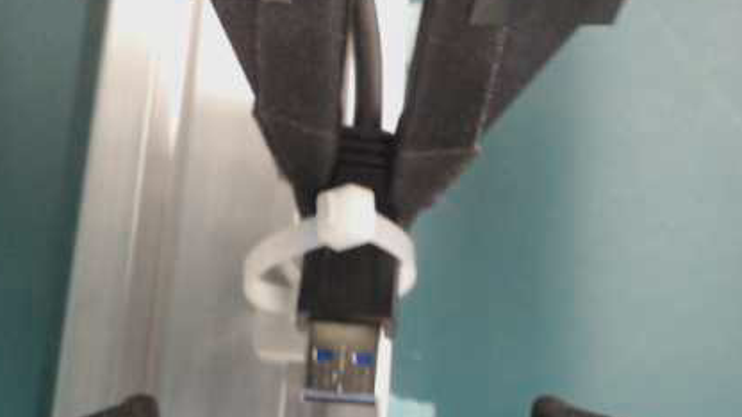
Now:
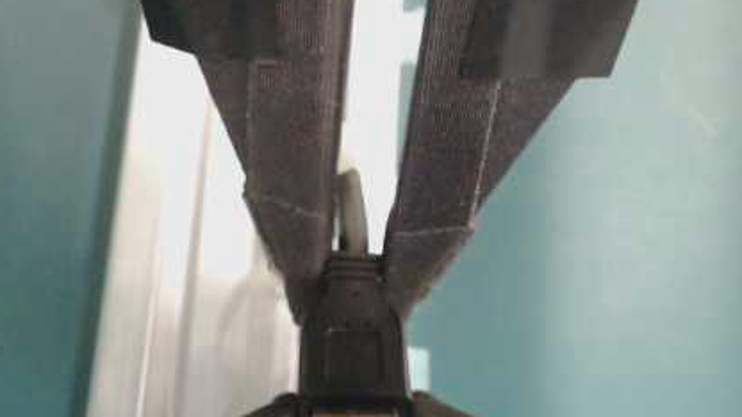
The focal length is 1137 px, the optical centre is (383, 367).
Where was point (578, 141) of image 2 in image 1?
[613, 149]
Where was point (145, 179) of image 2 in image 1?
[112, 202]
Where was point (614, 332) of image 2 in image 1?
[650, 376]
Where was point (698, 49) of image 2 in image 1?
out of view
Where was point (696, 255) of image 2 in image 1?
out of view
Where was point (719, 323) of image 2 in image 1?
out of view
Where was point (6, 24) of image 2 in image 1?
out of view
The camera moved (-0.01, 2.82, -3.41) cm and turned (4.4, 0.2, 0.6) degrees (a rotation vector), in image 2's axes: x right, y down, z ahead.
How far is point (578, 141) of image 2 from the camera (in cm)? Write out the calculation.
Same point in image 1: (613, 149)
Lens distortion: small
With the camera's turn undone = (613, 149) rotated by (-4.4, -0.2, -0.6) degrees = (604, 236)
Parallax in y = 236 - 141 = 95 px
Pixels from centre = 236 - 367 = -131 px
Depth = (focal length · move down - pixels from centre · move ahead) / parallax = (1137 · 2.82 - (-131) · (-3.41)) / 95 = (3206.34 - 446.71) / 95 = 2759.63 / 95 = 29.0 cm
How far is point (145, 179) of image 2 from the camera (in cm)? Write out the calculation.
Same point in image 1: (112, 202)
Lens distortion: small
With the camera's turn undone = (112, 202) rotated by (-4.4, -0.2, -0.6) degrees = (109, 293)
Parallax in y = 293 - 179 = 114 px
Pixels from centre = 293 - 367 = -74 px
Depth = (focal length · move down - pixels from centre · move ahead) / parallax = (1137 · 2.82 - (-74) · (-3.41)) / 114 = (3206.34 - 252.34) / 114 = 2954 / 114 = 25.9 cm
